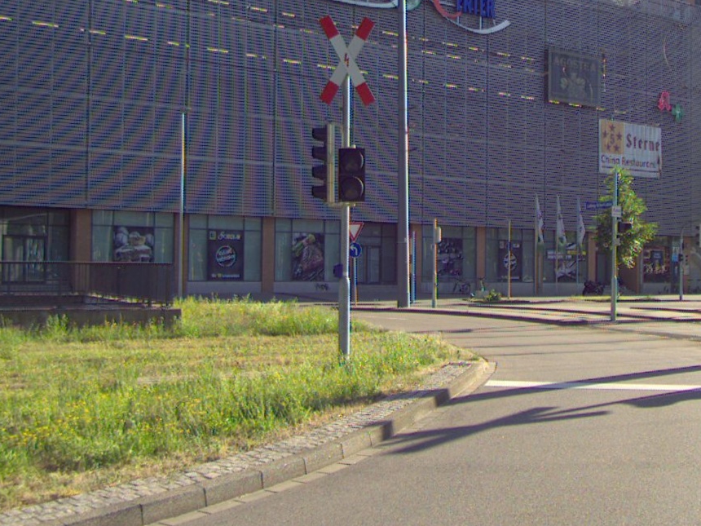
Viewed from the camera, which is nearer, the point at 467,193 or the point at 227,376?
the point at 227,376

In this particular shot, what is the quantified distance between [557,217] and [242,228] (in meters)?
22.9

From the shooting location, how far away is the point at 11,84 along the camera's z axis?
4156cm

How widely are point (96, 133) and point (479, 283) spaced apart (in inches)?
915

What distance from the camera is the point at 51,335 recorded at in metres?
16.4

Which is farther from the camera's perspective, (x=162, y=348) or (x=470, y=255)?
(x=470, y=255)

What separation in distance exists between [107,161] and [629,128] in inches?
1593

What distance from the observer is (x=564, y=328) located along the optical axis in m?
19.7

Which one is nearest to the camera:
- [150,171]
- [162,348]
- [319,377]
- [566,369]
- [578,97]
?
[319,377]

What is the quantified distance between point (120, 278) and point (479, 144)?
37289 mm

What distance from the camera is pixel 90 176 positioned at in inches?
1710

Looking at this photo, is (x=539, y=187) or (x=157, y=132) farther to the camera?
(x=539, y=187)

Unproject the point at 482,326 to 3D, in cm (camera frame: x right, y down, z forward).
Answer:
(332, 152, 1995)

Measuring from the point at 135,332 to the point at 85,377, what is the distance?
26.8 feet

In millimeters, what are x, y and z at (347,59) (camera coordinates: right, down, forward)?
(-34, -2813, 11459)

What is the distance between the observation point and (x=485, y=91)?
67144 millimetres

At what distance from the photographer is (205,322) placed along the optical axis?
18.4 meters

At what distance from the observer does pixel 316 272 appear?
50.6 metres

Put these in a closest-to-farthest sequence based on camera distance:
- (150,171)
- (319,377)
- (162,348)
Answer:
(319,377)
(162,348)
(150,171)

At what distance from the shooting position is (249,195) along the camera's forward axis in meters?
47.7

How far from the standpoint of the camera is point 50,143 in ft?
140

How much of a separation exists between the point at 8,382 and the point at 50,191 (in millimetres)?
35195

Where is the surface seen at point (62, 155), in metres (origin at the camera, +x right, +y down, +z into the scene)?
(-15.24, -5.49, 43.09)
